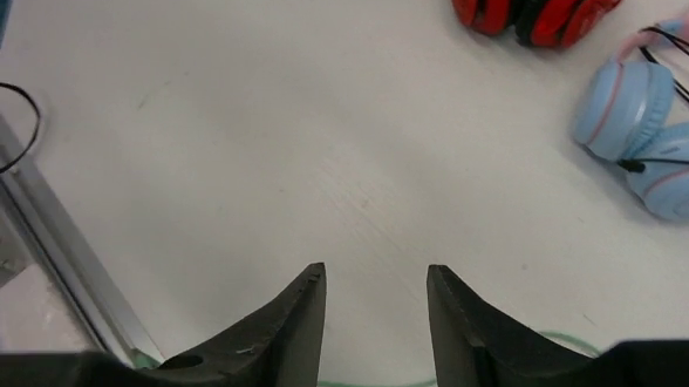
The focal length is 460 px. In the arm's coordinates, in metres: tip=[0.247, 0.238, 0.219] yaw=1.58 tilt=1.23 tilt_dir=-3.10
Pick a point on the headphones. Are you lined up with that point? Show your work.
Headphones: at (553, 11)
Where the gripper would land, going straight down: (404, 341)
Offset right in the image: about 0.135 m
Offset up in the image: about 0.258 m
Image right, in the arm's axes = (cos(yaw), sin(yaw)) = (cos(1.58), sin(1.58)) = (-0.009, 1.000)
Image up, in the arm's axes = (-sin(yaw), cos(yaw)) = (-1.000, -0.009)
Move = offset right * image right + offset up * image up = 0.135 * (-0.009, 1.000) + 0.258 * (-1.000, -0.009) = (-0.259, 0.133) m
New position = tip + move = (0.247, 0.238) + (-0.259, 0.133) = (-0.012, 0.371) m
Distance to move = sqrt((-0.259)^2 + 0.133^2) = 0.291 m
Lined up (within 0.02 m)? 0.291 >= 0.02, so no
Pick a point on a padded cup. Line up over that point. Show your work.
Padded cup: at (675, 191)
Where the gripper would land, going straight down: (404, 341)
Offset right in the image: about 0.201 m
Offset up in the image: about 0.095 m
Image right, in the arm's axes = (cos(yaw), sin(yaw)) = (cos(1.58), sin(1.58)) = (-0.009, 1.000)
Image up, in the arm's axes = (-sin(yaw), cos(yaw)) = (-1.000, -0.009)
Move = offset right * image right + offset up * image up = 0.201 * (-0.009, 1.000) + 0.095 * (-1.000, -0.009) = (-0.097, 0.200) m
New position = tip + move = (0.247, 0.238) + (-0.097, 0.200) = (0.150, 0.438) m
Distance to move = sqrt((-0.097)^2 + 0.200^2) = 0.222 m
Lined up before moving (within 0.02 m)? 0.222 >= 0.02, so no
